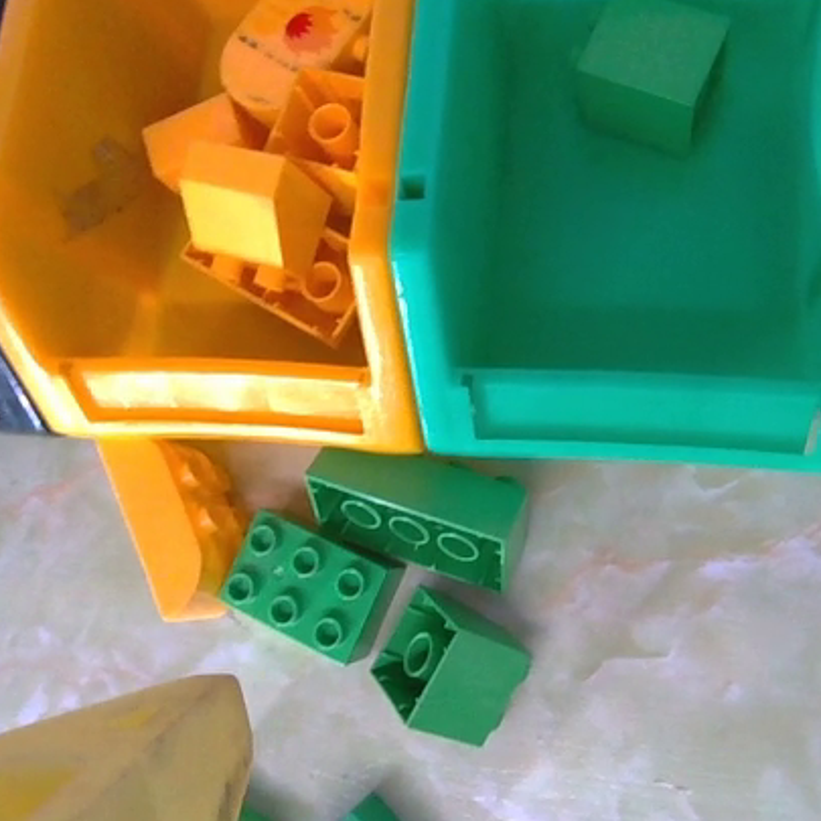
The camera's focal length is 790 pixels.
> If we cropped this photo down to only its left half, would the green lego at (649, 61) still be in it?
A) no B) yes
A)
> If a pan meant to centre the green lego at (649, 61) went the right way but far too far, which edge of the view would the green lego at (649, 61) drift toward, right or left?
A) right B) left
B)
